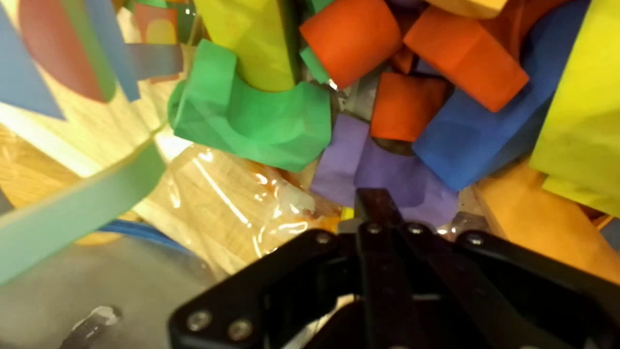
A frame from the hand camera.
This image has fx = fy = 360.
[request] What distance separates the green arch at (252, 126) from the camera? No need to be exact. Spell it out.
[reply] seven inches
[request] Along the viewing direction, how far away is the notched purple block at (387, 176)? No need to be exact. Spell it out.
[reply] eight inches
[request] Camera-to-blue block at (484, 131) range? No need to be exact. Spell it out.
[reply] seven inches
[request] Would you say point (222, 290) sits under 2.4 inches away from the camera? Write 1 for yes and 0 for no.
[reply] 0
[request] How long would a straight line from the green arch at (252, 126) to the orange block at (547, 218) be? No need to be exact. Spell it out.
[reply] six inches
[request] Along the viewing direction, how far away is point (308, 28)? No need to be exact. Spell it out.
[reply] six inches
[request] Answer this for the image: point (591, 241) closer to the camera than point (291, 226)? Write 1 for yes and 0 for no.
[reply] 1
